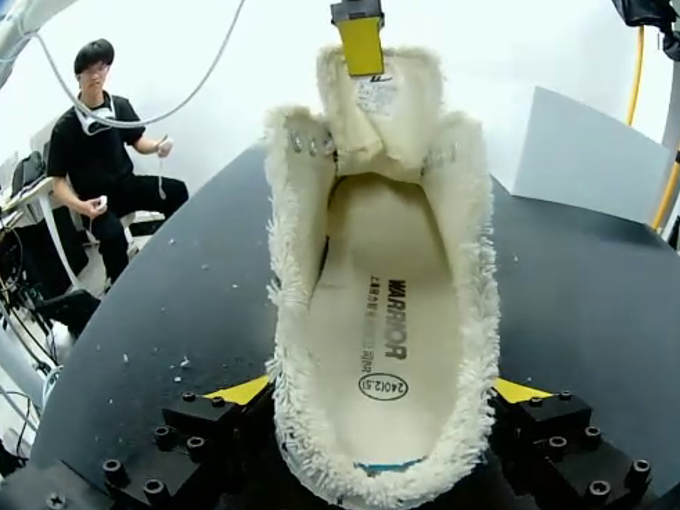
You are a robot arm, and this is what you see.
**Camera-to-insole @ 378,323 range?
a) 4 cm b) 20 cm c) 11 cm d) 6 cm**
c

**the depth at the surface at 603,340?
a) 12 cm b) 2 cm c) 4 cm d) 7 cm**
a

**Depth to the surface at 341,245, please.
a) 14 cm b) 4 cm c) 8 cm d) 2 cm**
a

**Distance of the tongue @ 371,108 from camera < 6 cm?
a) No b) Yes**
a

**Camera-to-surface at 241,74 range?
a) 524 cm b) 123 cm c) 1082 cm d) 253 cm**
b

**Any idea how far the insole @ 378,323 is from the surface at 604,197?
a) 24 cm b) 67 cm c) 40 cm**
c

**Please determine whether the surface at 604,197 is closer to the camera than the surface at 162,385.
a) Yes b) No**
b

